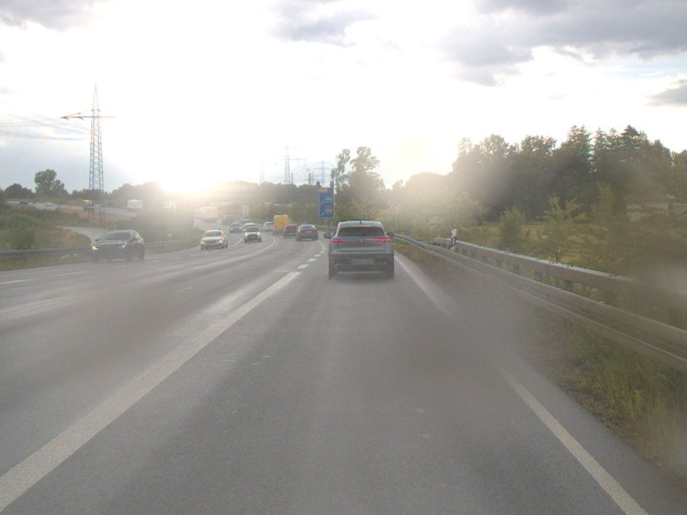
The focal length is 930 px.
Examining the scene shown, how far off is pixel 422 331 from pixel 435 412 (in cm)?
539

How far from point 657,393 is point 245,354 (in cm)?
469

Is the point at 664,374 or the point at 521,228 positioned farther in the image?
the point at 521,228

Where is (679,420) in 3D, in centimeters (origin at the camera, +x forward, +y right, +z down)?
(692, 250, 115)

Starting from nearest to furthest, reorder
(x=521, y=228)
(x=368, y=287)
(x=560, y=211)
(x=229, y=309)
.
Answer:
(x=229, y=309), (x=368, y=287), (x=560, y=211), (x=521, y=228)

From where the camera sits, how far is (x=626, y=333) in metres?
8.35

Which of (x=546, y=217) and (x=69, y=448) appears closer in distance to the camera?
(x=69, y=448)

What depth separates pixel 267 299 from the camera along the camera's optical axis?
60.5ft

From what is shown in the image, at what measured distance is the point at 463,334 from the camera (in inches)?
493

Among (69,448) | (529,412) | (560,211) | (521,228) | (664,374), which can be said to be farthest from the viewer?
(521,228)

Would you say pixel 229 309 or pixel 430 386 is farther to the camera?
pixel 229 309

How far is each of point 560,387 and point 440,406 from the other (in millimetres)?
1372

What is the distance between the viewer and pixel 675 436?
6425mm

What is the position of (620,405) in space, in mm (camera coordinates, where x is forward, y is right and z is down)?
(7662, 2287, 1158)

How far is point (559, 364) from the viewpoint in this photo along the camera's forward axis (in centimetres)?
1003

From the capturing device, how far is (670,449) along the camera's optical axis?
247 inches

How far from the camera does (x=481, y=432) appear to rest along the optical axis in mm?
6734

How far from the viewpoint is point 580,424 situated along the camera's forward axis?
6.98 metres

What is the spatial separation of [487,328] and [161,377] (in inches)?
217

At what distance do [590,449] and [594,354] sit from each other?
155 inches

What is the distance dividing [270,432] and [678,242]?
90.5 ft

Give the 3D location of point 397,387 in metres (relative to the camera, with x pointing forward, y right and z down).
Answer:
(8.46, 0.49, 1.11)

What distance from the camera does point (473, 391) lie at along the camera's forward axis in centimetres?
843
